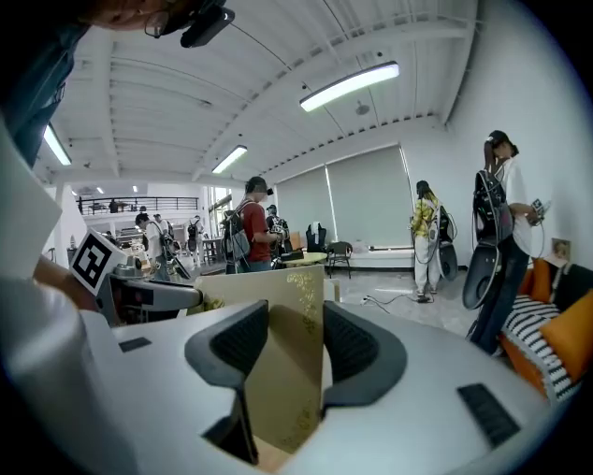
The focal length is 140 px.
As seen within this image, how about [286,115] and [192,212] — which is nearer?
[286,115]

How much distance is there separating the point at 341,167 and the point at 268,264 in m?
2.85

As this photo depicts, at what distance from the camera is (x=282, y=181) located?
13.265ft

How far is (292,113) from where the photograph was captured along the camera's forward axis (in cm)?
178.8

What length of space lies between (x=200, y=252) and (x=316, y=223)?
12.221ft

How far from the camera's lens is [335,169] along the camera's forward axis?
3077 millimetres

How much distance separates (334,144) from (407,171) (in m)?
1.67

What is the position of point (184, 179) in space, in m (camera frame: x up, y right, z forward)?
(1.492, -2.930, 2.961)

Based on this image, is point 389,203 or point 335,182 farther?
point 335,182

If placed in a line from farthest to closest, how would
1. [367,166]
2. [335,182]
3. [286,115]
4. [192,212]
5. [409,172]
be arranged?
1. [192,212]
2. [335,182]
3. [367,166]
4. [409,172]
5. [286,115]

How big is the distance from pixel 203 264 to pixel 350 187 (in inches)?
187.56

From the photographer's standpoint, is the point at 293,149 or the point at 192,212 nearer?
the point at 293,149

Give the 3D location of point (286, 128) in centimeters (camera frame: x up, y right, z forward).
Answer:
(197.1, -18.1, 215.9)

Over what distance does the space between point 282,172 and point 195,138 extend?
2361 millimetres

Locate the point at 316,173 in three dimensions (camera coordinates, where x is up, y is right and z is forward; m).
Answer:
(1.633, 0.512, 3.373)

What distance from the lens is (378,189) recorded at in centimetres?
260.1

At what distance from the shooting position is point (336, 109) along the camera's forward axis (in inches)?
68.26

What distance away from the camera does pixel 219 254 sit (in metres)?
4.59

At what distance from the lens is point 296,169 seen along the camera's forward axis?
351.4cm

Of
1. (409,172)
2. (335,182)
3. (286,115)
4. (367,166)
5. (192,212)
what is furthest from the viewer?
(192,212)

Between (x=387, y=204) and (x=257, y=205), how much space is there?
2624 mm

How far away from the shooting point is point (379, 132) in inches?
86.81

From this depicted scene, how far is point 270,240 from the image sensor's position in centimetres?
124.8
